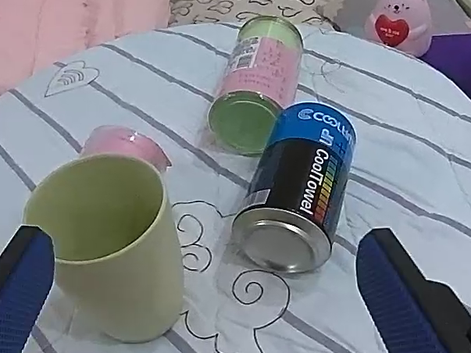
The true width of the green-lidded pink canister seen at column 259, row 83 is 6.1 centimetres.
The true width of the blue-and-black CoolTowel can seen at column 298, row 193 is 6.0 centimetres.
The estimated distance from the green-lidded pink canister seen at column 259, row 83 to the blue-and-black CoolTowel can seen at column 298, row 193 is 12.0 centimetres.
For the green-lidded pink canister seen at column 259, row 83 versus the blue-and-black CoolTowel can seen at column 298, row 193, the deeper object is the green-lidded pink canister.
